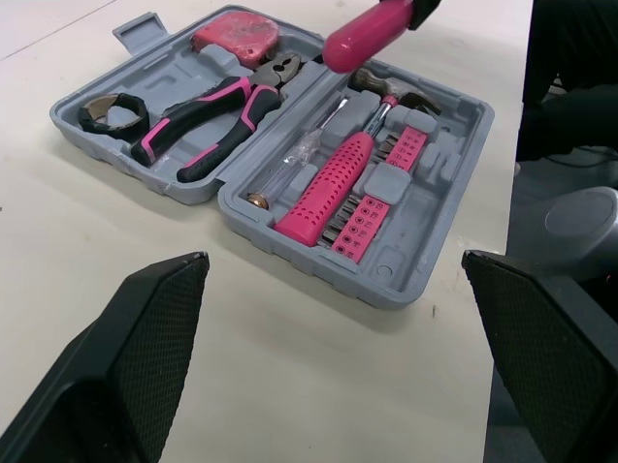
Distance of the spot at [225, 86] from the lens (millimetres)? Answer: About 266mm.
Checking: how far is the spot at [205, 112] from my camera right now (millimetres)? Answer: About 254mm.
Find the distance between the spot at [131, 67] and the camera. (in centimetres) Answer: About 27cm.
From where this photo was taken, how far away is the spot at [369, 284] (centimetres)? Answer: About 18cm.
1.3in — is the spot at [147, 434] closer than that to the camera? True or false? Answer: False.
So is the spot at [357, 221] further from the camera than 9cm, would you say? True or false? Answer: True.
